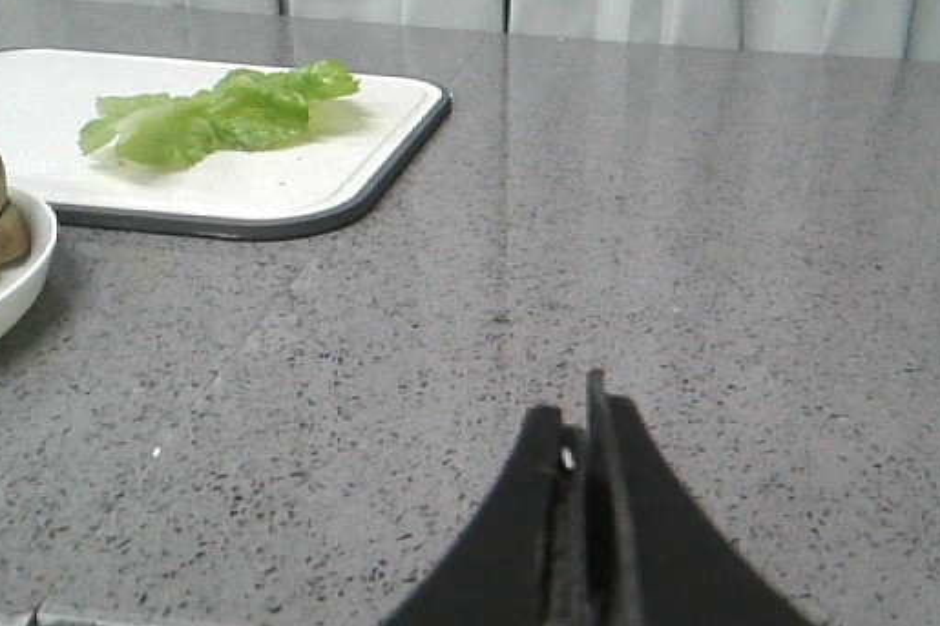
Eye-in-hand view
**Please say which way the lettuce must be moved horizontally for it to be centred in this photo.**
right

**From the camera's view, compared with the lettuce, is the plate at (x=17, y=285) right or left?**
left

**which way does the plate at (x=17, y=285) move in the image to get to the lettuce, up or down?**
up

